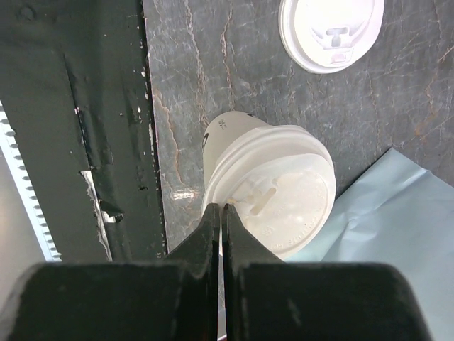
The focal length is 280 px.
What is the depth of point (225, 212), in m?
0.128
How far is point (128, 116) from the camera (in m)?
0.247
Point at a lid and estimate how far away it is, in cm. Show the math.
Pixel: (327, 35)
Edge pixels: (281, 36), (377, 36)
Span in pixels = 377 - 281 = 96 px
Actual span ≈ 8.0 cm
Distance = focal length × actual span / span in pixels = 280 × 8.0 / 96 = 23.3 cm
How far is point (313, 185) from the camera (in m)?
0.156
